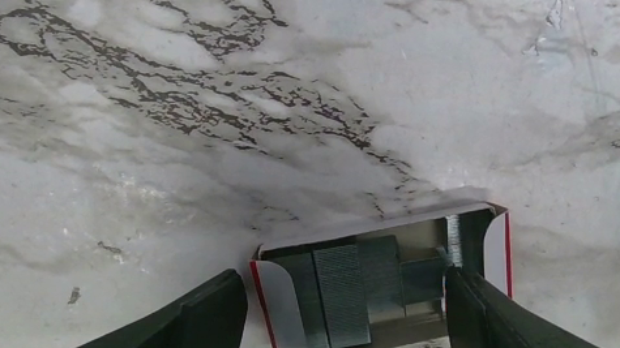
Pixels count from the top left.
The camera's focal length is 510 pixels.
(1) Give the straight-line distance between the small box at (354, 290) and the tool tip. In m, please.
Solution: 0.006 m.
